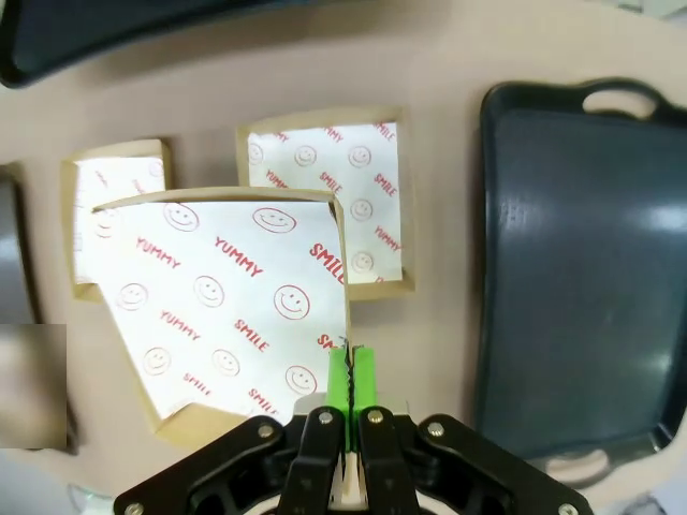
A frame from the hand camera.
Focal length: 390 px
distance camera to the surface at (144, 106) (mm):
315
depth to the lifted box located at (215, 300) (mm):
165
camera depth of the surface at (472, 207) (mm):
315
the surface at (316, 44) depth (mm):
293
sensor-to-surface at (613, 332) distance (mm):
319
